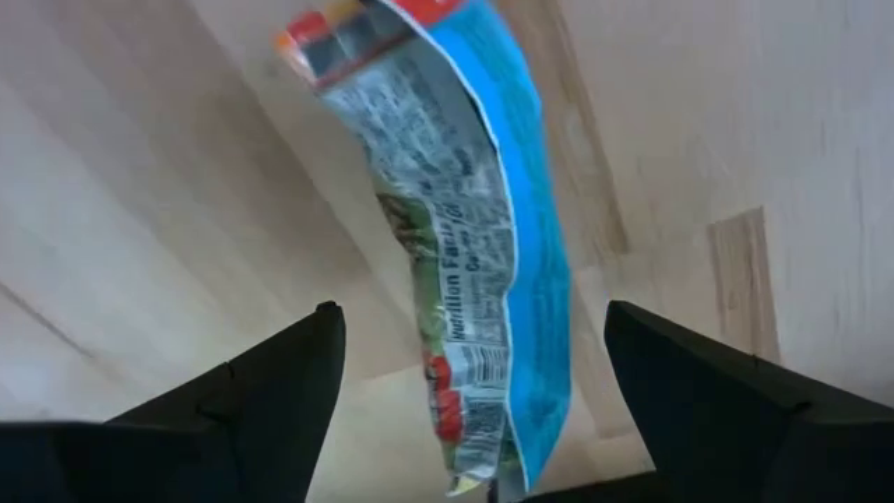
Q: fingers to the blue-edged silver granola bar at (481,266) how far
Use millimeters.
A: 26
